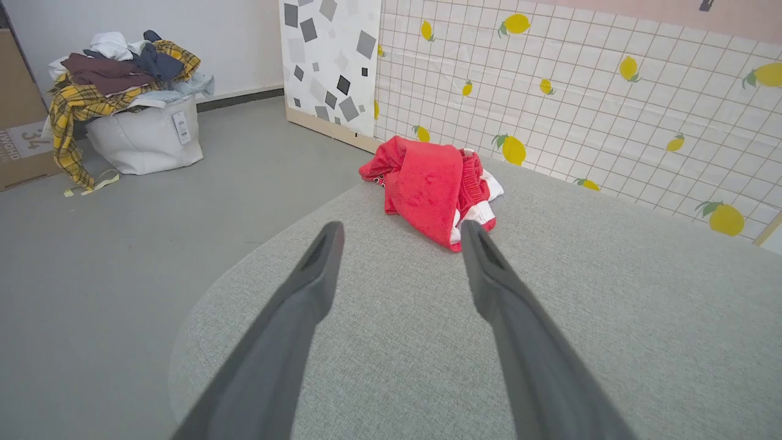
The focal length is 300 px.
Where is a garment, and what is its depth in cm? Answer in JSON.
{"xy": [438, 184], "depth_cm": 31.8}
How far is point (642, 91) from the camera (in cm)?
73.6
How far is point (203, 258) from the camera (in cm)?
75.8
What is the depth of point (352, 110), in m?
1.273
